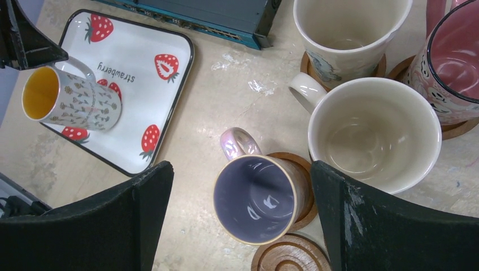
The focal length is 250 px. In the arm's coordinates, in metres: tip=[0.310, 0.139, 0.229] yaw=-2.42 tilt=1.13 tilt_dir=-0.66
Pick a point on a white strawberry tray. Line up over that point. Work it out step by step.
White strawberry tray: at (136, 55)
Spot straight below the gripper: (297, 178)
Offset right in the picture: about -0.293 m
Offset up in the picture: about 0.236 m
Picture right, in the arm's axes = (cos(yaw), sin(yaw)) = (cos(-2.42), sin(-2.42)) = (-0.751, -0.661)
Picture up, in the arm's axes = (-sin(yaw), cos(yaw)) = (0.661, -0.751)
Move = offset right * picture right + offset up * picture up = -0.293 * (-0.751, -0.661) + 0.236 * (0.661, -0.751) = (0.376, 0.016) m
Goal = tip + move = (0.310, 0.139) + (0.376, 0.016) = (0.686, 0.155) m
Distance to move = sqrt(0.376^2 + 0.016^2) = 0.376 m
Lined up before moving (within 0.02 m)? 0.376 >= 0.02, so no
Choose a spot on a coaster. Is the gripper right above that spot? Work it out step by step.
Coaster: at (291, 253)
Spot straight below the gripper: (297, 178)
Offset right in the picture: about -0.011 m
Offset up in the picture: about -0.101 m
Picture right, in the arm's axes = (cos(yaw), sin(yaw)) = (cos(-2.42), sin(-2.42)) = (-0.751, -0.661)
Picture up, in the arm's axes = (-sin(yaw), cos(yaw)) = (0.661, -0.751)
Move = offset right * picture right + offset up * picture up = -0.011 * (-0.751, -0.661) + (-0.101) * (0.661, -0.751) = (-0.059, 0.083) m
Goal = tip + move = (0.310, 0.139) + (-0.059, 0.083) = (0.251, 0.222) m
Distance to move = sqrt((-0.059)^2 + 0.083^2) = 0.102 m
Lined up (within 0.02 m)? 0.102 >= 0.02, so no
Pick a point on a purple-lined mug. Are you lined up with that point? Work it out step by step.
Purple-lined mug: at (261, 191)
Spot straight below the gripper: (297, 178)
Offset right in the picture: about -0.048 m
Offset up in the picture: about -0.019 m
Picture right, in the arm's axes = (cos(yaw), sin(yaw)) = (cos(-2.42), sin(-2.42)) = (-0.751, -0.661)
Picture up, in the arm's axes = (-sin(yaw), cos(yaw)) = (0.661, -0.751)
Move = offset right * picture right + offset up * picture up = -0.048 * (-0.751, -0.661) + (-0.019) * (0.661, -0.751) = (0.023, 0.046) m
Goal = tip + move = (0.310, 0.139) + (0.023, 0.046) = (0.333, 0.185) m
Distance to move = sqrt(0.023^2 + 0.046^2) = 0.051 m
Lined up (within 0.02 m)? 0.051 >= 0.02, so no
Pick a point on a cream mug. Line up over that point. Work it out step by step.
Cream mug: at (374, 135)
Spot straight below the gripper: (297, 178)
Offset right in the picture: about 0.100 m
Offset up in the picture: about 0.050 m
Picture right, in the arm's axes = (cos(yaw), sin(yaw)) = (cos(-2.42), sin(-2.42)) = (-0.751, -0.661)
Picture up, in the arm's axes = (-sin(yaw), cos(yaw)) = (0.661, -0.751)
Move = offset right * picture right + offset up * picture up = 0.100 * (-0.751, -0.661) + 0.050 * (0.661, -0.751) = (-0.042, -0.104) m
Goal = tip + move = (0.310, 0.139) + (-0.042, -0.104) = (0.268, 0.035) m
Distance to move = sqrt((-0.042)^2 + (-0.104)^2) = 0.112 m
Lined up before moving (within 0.02 m)? 0.112 >= 0.02, so no
